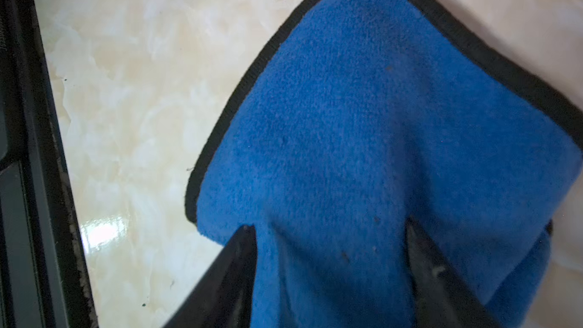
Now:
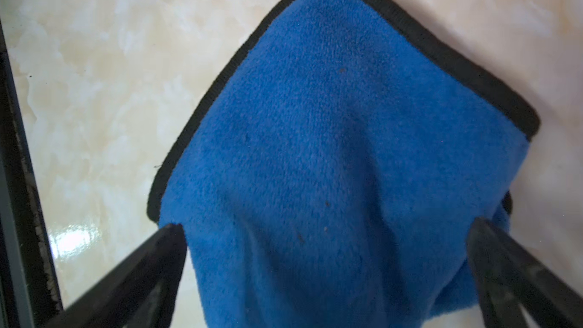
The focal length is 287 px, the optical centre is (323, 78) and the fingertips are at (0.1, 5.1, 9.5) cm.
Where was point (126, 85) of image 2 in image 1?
[154, 89]
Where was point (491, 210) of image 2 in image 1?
[538, 231]
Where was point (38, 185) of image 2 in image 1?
[72, 185]
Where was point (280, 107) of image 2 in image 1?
[320, 107]
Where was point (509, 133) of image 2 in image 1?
[568, 150]
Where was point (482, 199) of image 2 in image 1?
[535, 219]
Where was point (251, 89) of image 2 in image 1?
[287, 87]
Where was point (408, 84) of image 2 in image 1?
[451, 91]
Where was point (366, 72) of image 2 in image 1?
[413, 73]
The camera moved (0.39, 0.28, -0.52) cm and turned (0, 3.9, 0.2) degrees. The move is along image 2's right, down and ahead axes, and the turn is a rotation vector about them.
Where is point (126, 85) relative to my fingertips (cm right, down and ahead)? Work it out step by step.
Same point in image 1: (154, 89)
Lens distortion: small
Without the rotation = (154, 89) rotated by (0, -3.9, -0.2) degrees = (127, 90)
Parallax in y = 90 - 85 = 5 px, too small to triangulate
Depth by eye ≈ 19.8 cm
Right of the camera = (x - centre x) × depth / focal length = (126 - 323) × 19.8 / 287 = -13.6 cm
Down from the camera = (y - centre y) × depth / focal length = (85 - 78) × 19.8 / 287 = 0.5 cm
From the fingertips = (right, down, depth) - fingertips = (-13.6, 0.5, 19.8) - (0.1, 5.1, 9.5) = (-13.7, -4.6, 10.3) cm
Between the fingers? no
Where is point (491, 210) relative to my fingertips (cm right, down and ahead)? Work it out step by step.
Same point in image 1: (538, 231)
Lens distortion: small
Without the rotation = (538, 231) rotated by (0, -3.9, -0.2) degrees = (509, 223)
Parallax in x = 509 - 491 = 18 px
Pixels from centre = 509 - 323 = 186 px
Depth = (focal length × move right - pixels from centre × move ahead) / parallax = (287 × 0.39 - 186 × (-0.52)) / 18 = (111.93 - (-96.72)) / 18 = 208.65 / 18 = 11.6 cm
Right of the camera ≈ 6.8 cm
Down from the camera ≈ 5.0 cm
From the fingertips = (right, down, depth) - fingertips = (6.8, 5.0, 11.6) - (0.1, 5.1, 9.5) = (6.7, -0.1, 2.1) cm
Between the fingers? no
